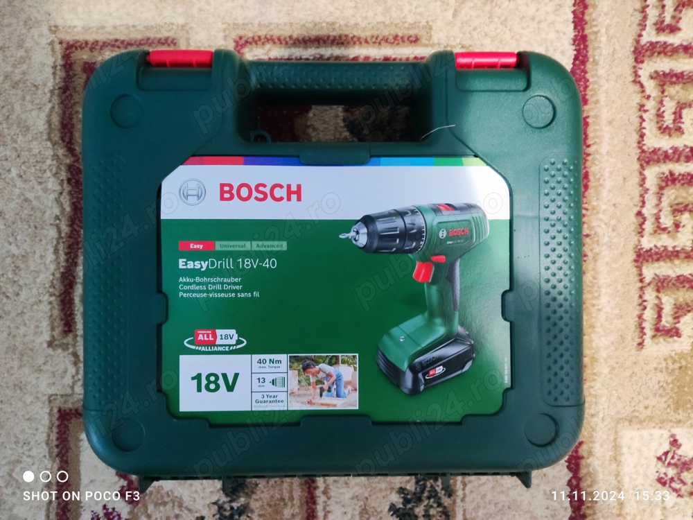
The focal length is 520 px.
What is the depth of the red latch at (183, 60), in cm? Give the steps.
Opposite edges: (146, 58), (212, 59)
Real span ≈ 4.9 cm
Apparent span = √((212 - 146)² + (59 - 58)²) = 66 px
Depth = focal length × real span / apparent span = 520 × 4.9 / 66 = 38.6 cm
